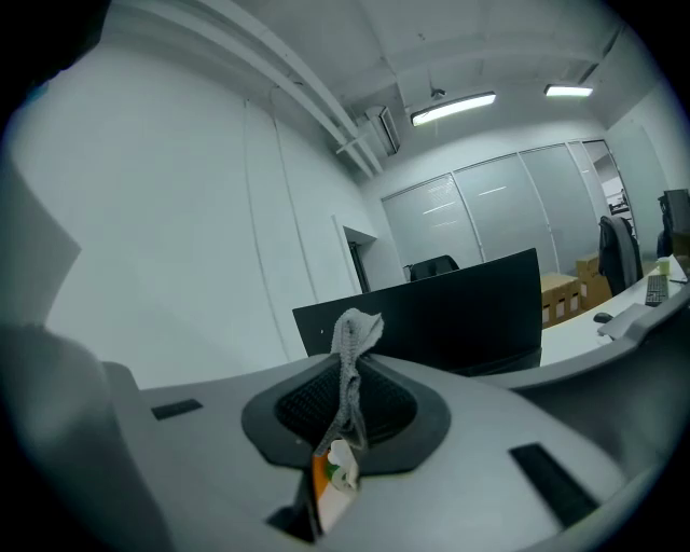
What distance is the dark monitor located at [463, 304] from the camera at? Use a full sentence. The depth of the dark monitor located at [463, 304] is 29.0 cm.
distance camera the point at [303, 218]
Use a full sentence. The range from the camera to the point at [303, 218] is 108.4 cm.
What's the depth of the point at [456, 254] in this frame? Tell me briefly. The point at [456, 254] sits 209.6 cm from the camera.
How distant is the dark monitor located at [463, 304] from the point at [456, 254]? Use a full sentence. The distance separating the point at [456, 254] and the dark monitor located at [463, 304] is roughly 226.0 cm.
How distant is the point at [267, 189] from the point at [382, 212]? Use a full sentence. The distance separating the point at [382, 212] and the point at [267, 189] is roughly 200.8 cm.
